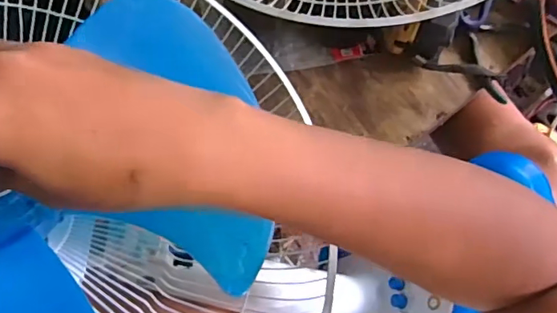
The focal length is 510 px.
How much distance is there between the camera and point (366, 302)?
1.699 feet

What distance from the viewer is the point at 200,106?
0.736 ft

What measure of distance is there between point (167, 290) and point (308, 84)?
0.261m

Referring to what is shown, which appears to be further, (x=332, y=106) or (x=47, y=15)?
(x=332, y=106)

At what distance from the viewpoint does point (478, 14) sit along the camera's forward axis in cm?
54.1

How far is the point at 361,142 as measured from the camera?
24.8cm

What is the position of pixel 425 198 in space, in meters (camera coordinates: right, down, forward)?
(0.072, 0.021, 0.248)

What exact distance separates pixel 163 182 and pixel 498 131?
1.566 feet

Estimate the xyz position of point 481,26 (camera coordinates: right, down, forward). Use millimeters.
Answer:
(213, -137, 544)

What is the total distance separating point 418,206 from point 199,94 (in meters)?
0.117

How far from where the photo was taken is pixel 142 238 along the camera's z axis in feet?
1.233

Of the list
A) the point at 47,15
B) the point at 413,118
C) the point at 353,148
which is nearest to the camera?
the point at 353,148

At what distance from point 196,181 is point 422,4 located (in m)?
0.329

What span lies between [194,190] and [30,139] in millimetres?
66

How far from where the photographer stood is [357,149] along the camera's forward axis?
243mm

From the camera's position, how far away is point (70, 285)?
0.879 feet

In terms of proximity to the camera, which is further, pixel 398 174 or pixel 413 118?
pixel 413 118

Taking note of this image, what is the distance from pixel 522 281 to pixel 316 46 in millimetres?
338

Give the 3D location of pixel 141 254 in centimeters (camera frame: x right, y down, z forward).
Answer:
(-10.0, 7.2, 36.9)

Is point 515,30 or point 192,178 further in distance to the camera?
point 515,30

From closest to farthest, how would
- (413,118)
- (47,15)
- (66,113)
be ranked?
(66,113), (47,15), (413,118)

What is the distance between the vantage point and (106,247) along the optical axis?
1.160ft

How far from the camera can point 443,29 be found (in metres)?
0.461
